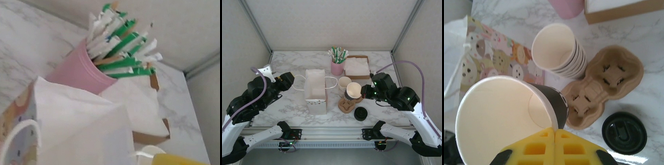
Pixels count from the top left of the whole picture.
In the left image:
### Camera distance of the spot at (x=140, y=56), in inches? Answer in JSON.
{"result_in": 21.8}

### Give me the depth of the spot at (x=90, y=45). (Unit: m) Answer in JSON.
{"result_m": 0.517}

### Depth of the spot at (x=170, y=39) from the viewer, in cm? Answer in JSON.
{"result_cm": 95.1}

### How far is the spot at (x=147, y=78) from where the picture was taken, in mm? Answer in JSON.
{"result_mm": 831}

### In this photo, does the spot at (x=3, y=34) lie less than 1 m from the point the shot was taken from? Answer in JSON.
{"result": true}

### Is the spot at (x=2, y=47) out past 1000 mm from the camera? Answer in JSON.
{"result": false}

